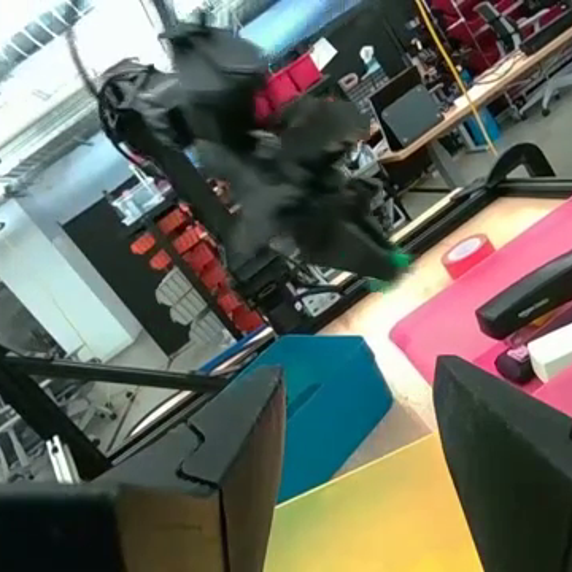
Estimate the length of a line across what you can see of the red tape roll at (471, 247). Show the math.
True span ≈ 5.6 cm
Edges: (446, 268), (486, 239)
Apparent span = √((486 - 446)² + (268 - 239)²) = 49 px
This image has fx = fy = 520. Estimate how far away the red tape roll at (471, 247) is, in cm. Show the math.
Depth = focal length × true span / apparent span = 520 × 5.6 / 49 = 59.4 cm
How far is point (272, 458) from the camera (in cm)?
8.5
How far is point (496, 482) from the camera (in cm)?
7.8
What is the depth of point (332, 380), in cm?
43.2
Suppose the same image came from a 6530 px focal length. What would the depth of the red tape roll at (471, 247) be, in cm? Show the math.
Depth = focal length × true span / apparent span = 6530 × 5.6 / 49 = 746.3 cm
